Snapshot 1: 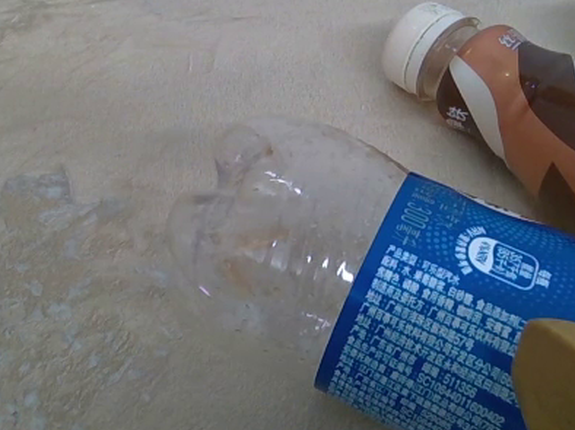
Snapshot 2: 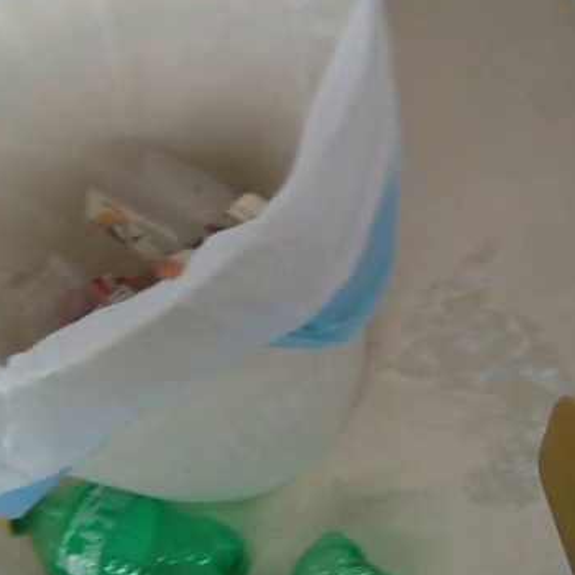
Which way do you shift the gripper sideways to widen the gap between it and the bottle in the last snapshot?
Right

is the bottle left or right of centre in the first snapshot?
Right

